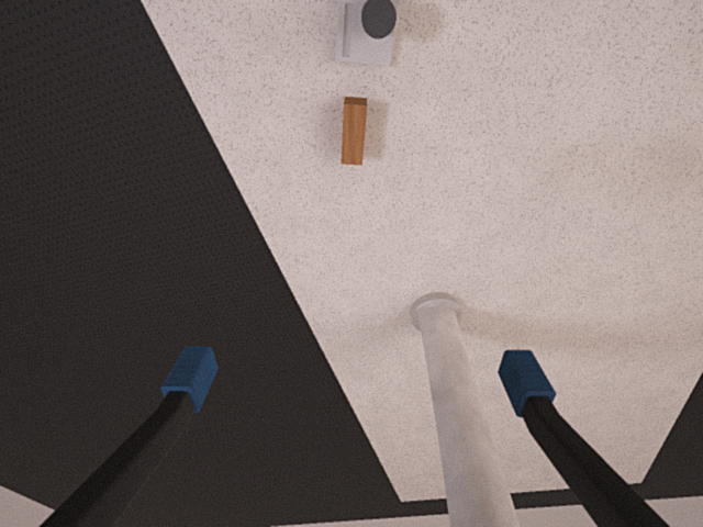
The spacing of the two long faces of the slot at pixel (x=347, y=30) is 8 millimeters.
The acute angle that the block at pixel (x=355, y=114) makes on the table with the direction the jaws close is 86°.
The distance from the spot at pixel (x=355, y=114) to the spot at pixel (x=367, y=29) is 91 millimeters.
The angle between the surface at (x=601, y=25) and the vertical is 90°.
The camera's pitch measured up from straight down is 38°.
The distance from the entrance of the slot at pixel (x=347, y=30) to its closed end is 4 millimeters.
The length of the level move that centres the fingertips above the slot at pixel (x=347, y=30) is 79 millimeters.
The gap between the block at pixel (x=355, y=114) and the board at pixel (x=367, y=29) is 36 millimeters.
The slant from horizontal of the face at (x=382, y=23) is 0°.
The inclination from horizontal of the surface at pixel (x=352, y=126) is 0°.
